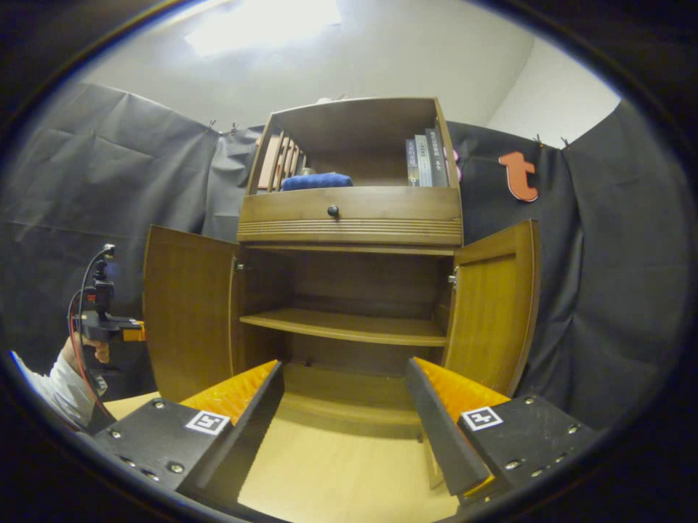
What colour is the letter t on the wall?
orange-red

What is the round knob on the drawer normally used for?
pulling the drawer open

Which is nearer to us in this shot, the surface at (488, 165) or the surface at (300, 196)?
The surface at (300, 196) is closer to the camera.

between the bare inner shelf near (342, 327) and the brown wooden shoe cabinet near (349, 218) which is further from camera
I think the bare inner shelf.

Please report the distance between the lens and the surface at (292, 138). Give it in mm.
Estimated at 825 mm.

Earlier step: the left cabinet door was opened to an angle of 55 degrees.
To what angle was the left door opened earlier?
55 degrees

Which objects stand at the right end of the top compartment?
books

How much more depth does the surface at (439, 321) have than the surface at (390, 234) in mm?
Close to 139 mm.

